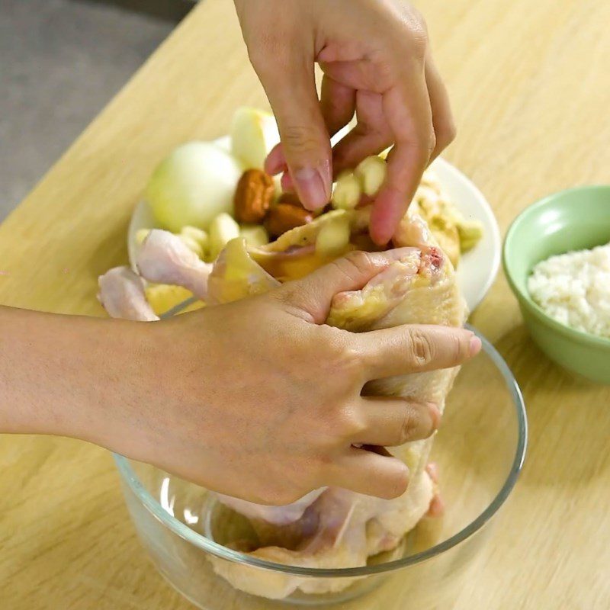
### How do the white ceramic plate at (463, 197) and the point at (436, 509) compare, which is closer to the camera?
The point at (436, 509).

### What depth would a depth sensor at the camera report for the point at (515, 69)? A rough figure will do.
Around 35 inches.

### What's the camera's distance to the point at (492, 400)? A rough figure will do.
Around 24 inches.

### distance the point at (492, 400) and the white ceramic plate at (463, 197)
A rough figure will do.
Around 7 inches.

### Could you estimate how far the point at (603, 284) is from the camera? A rough figure will do.
Around 26 inches.

### Let me check the distance from the point at (515, 69) to the point at (436, 509). A rough figure will do.
Around 16 inches.

